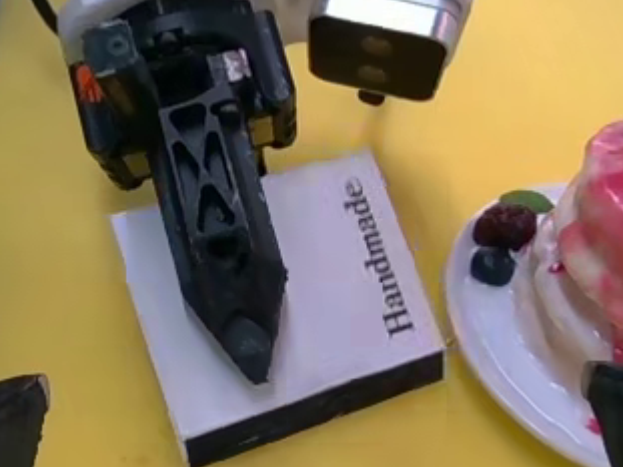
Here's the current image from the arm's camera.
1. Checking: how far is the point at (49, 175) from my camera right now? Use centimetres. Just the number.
28.0
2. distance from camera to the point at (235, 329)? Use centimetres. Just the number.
20.5
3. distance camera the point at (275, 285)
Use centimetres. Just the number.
20.6
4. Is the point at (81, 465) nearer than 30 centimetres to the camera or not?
Yep.
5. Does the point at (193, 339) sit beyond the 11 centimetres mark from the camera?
Yep.
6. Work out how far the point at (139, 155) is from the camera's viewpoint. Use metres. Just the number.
0.230
